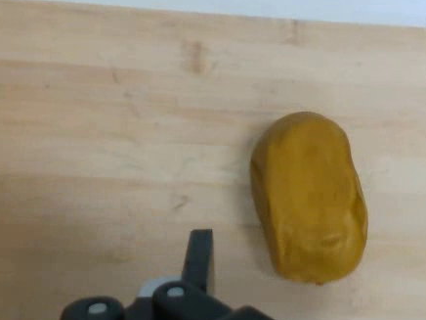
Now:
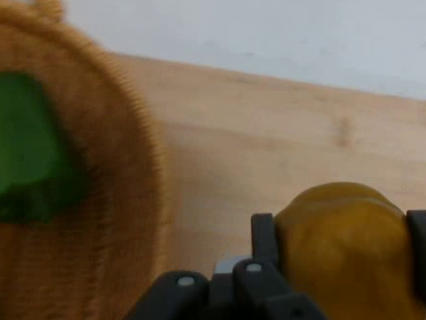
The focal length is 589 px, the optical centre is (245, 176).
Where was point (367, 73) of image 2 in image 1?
[222, 1]
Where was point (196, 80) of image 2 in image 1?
[26, 15]
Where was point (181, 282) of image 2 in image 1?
on the gripper
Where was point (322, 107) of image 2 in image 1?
[170, 32]
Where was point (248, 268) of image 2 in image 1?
on the gripper
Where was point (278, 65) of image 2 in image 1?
out of view
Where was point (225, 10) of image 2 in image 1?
out of view
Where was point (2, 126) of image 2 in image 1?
out of view
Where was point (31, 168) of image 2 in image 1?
out of view
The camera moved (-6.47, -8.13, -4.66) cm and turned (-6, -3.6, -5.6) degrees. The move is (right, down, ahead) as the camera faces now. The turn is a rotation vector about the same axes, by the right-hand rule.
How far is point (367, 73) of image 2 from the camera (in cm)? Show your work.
Match in image 1: (222, 1)
Lens distortion: small
With the camera's turn undone = (222, 1) rotated by (6, 3.6, 5.6) degrees = (280, -68)
Parallax in y = -68 - 73 = -141 px
Pixels from centre = -68 - 176 = -244 px
Depth = (focal length · move down - pixels from centre · move ahead) / parallax = (589 · (-8.13) - (-244) · (-4.66)) / (-141) = (-4788.57 - 1137.04) / (-141) = -5925.61 / (-141) = 42.0 cm
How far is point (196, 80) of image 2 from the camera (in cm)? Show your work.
Match in image 1: (26, 15)
Lens distortion: small
With the camera's turn undone = (26, 15) rotated by (6, 3.6, 5.6) degrees = (80, -69)
Parallax in y = -69 - 80 = -149 px
Pixels from centre = -69 - 176 = -245 px
Depth = (focal length · move down - pixels from centre · move ahead) / parallax = (589 · (-8.13) - (-245) · (-4.66)) / (-149) = (-4788.57 - 1141.7) / (-149) = -5930.27 / (-149) = 39.8 cm
